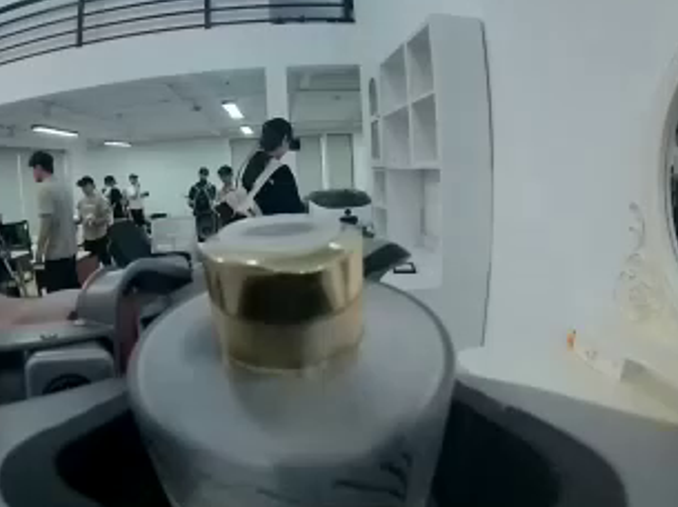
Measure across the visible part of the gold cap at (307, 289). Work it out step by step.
Physical size ≈ 3.5 cm
Opposite edges: (212, 302), (360, 283)
Apparent size = sqrt((360 - 212)^2 + (302 - 283)^2) = 149 px
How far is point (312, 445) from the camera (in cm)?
6.3
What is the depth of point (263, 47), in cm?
317.3
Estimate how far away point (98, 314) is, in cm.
11.6
